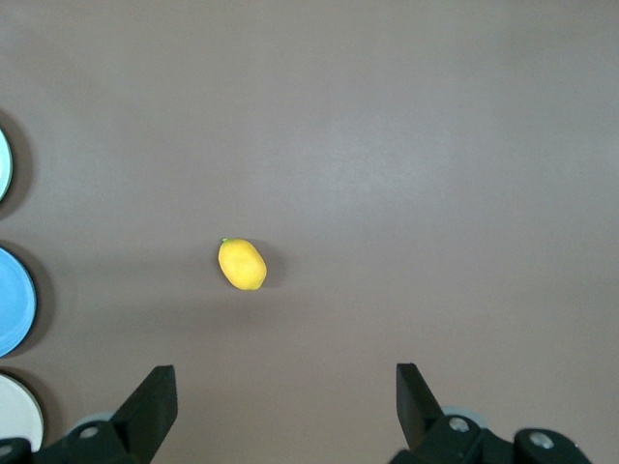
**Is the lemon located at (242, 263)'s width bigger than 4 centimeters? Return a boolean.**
True

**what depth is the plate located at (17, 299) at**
59.4 centimeters.

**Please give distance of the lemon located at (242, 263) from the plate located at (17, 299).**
37.7 centimeters.

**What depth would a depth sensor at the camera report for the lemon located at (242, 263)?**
55.0 centimeters.

